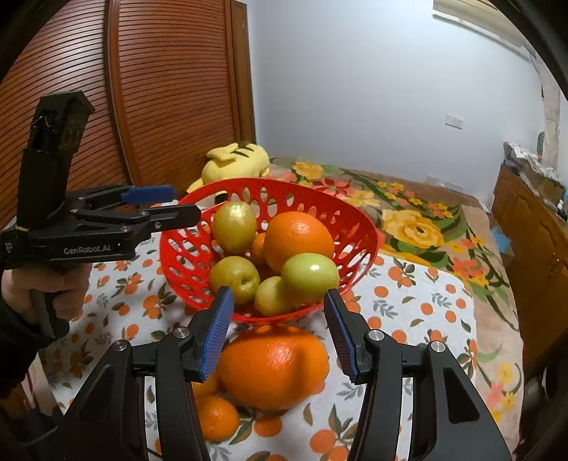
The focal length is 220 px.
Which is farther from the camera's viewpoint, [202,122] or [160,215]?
[202,122]

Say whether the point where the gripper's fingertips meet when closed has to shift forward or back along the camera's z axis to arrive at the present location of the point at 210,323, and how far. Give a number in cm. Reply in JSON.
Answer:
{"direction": "back", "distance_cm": 4.6}

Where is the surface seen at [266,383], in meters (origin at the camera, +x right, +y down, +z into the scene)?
(-0.009, 0.106, 0.130)

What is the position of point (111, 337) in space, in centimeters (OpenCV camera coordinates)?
(-23.1, 14.2, 21.2)

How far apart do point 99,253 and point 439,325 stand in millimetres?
356

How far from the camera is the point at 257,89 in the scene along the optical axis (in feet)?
6.304

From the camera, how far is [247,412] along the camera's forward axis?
0.160m

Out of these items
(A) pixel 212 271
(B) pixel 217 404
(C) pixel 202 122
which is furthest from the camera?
(C) pixel 202 122

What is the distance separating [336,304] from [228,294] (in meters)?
0.055

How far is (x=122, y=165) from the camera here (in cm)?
69.5

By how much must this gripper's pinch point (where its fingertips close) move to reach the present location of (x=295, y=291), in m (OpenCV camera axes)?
(0.014, 0.015, 0.065)

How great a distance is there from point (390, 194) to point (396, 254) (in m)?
0.495

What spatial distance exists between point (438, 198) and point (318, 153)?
4.371 ft

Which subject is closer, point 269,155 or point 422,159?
point 422,159

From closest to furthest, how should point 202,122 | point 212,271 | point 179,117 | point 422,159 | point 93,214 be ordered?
point 93,214 → point 212,271 → point 179,117 → point 202,122 → point 422,159

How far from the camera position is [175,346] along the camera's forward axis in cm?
6.6

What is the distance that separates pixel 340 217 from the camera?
28.5cm

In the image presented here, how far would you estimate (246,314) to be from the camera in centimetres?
25.0

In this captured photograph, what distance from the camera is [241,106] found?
1.145 metres

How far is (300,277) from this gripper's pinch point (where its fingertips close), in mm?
65

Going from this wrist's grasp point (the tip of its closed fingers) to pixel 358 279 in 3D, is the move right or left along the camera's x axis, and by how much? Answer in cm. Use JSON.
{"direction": "right", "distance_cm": 6.2}

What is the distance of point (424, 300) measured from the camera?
0.812ft

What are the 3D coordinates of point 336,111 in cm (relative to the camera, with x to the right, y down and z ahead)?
(53.2, -113.8, 173.7)

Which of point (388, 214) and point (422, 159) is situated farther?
point (422, 159)

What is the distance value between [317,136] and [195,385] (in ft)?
7.142

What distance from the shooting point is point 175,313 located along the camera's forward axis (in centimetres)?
25.4

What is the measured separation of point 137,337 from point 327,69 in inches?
84.87
